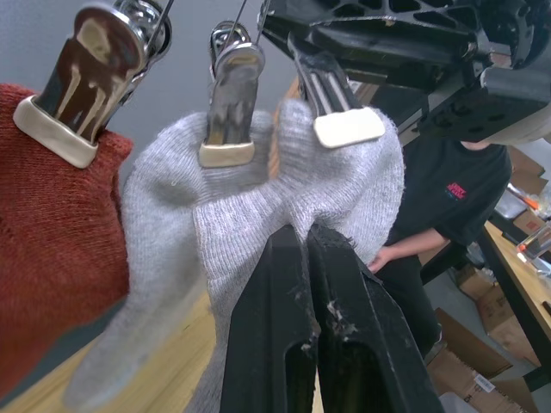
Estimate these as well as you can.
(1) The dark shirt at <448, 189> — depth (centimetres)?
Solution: Depth: 95.2 centimetres.
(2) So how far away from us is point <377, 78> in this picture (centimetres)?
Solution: The camera is 11.6 centimetres from point <377, 78>.
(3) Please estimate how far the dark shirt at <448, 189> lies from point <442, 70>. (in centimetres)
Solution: I'd say 95.6 centimetres.
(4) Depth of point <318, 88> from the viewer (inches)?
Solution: 3.9 inches from the camera.
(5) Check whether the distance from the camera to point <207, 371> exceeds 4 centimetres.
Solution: yes
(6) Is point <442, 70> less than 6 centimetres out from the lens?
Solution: no
